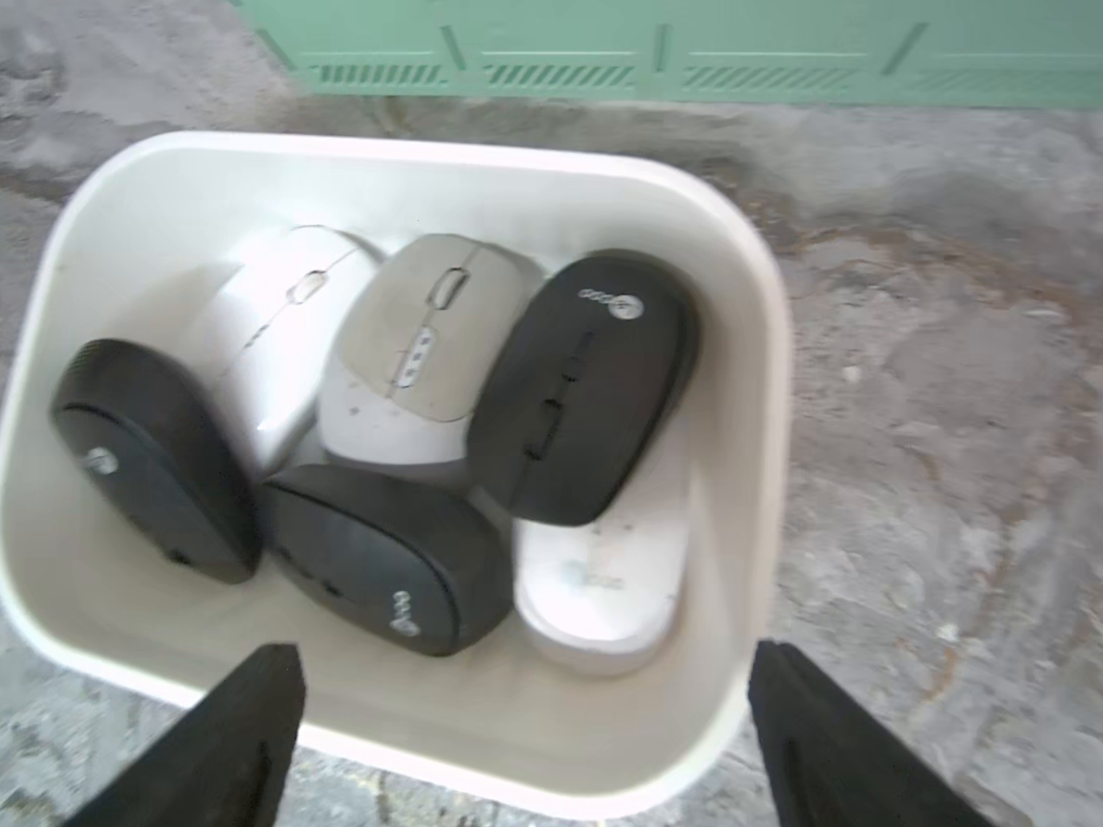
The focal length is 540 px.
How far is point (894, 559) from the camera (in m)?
0.189
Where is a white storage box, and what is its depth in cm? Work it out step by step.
Position in the image: (79, 594)
Edge pixels: (17, 352), (780, 530)
Size in the image = √((780 − 17)² + (530 − 352)²) = 783 px
Physical size ≈ 25.1 cm
Depth = focal length × physical size ÷ size in the image = 540 × 25.1 ÷ 783 = 17.3 cm
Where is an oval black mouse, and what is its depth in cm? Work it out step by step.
Position in the image: (132, 414)
Edge pixels: (117, 508), (215, 416)
Size in the image = √((215 − 117)² + (508 − 416)²) = 134 px
Physical size ≈ 4.7 cm
Depth = focal length × physical size ÷ size in the image = 540 × 4.7 ÷ 134 = 18.9 cm
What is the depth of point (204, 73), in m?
0.276
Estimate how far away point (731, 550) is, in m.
0.158
